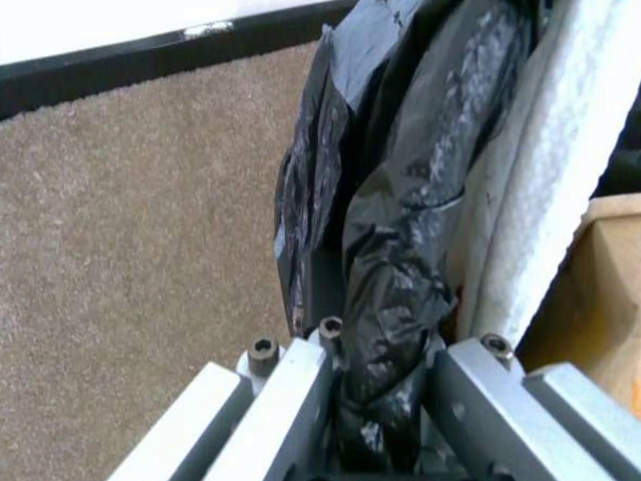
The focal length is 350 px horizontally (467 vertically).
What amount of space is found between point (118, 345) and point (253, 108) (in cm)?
26.2

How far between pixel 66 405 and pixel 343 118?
1.197 feet

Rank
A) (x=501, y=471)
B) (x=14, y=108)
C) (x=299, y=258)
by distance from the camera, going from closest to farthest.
(x=501, y=471)
(x=299, y=258)
(x=14, y=108)

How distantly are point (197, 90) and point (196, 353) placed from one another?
23.8cm

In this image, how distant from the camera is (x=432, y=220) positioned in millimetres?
85

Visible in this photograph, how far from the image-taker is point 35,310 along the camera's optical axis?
13.37 inches

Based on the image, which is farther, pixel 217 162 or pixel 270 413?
pixel 217 162

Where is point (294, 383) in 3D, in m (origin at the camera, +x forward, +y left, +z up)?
(0.082, 0.006, -0.025)

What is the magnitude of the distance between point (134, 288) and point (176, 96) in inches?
7.01

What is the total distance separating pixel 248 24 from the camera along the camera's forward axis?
1.436ft

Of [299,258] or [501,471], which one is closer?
[501,471]

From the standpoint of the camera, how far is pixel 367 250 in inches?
3.49

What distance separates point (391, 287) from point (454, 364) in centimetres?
2.1

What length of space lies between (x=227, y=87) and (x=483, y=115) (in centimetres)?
41.5

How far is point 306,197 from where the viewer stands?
137 millimetres

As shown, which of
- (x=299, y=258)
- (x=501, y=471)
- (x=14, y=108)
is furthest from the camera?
(x=14, y=108)

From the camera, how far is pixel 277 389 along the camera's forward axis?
80 mm

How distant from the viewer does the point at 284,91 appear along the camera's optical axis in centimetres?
47.7

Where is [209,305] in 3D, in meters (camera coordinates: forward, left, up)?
(0.398, 0.126, -0.055)

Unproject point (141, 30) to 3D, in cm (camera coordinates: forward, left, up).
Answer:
(37.3, 19.1, 16.8)

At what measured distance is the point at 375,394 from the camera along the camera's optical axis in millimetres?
86

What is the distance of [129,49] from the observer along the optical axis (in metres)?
0.376

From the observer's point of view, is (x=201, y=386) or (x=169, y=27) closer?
(x=201, y=386)
